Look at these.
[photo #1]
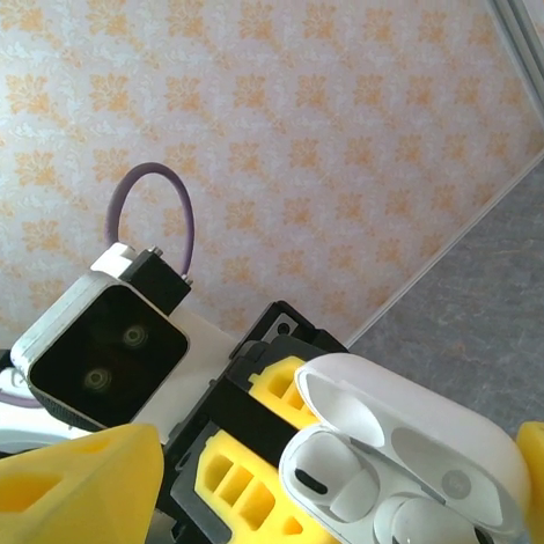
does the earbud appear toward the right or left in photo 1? right
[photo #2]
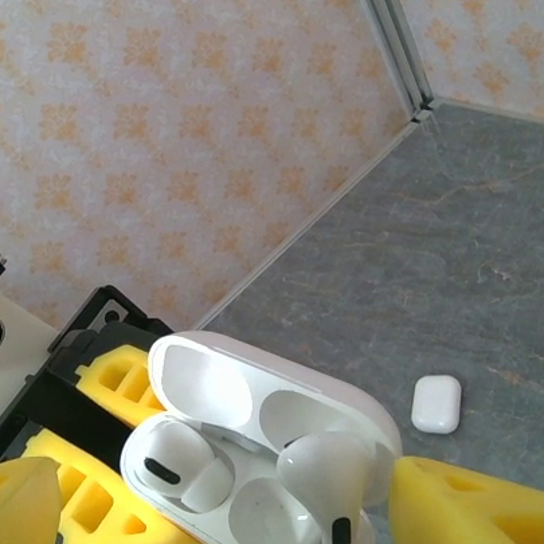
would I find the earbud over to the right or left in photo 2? left
